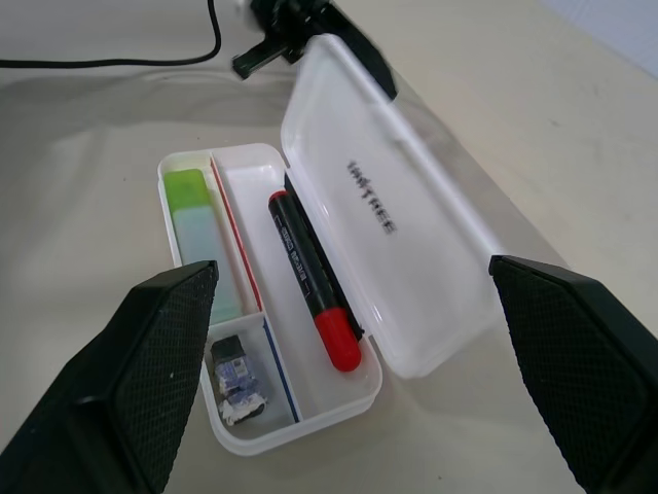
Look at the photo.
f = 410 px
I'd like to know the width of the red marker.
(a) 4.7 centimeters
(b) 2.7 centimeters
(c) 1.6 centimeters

c

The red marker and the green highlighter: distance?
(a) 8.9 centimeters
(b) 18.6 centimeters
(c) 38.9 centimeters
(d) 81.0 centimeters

a

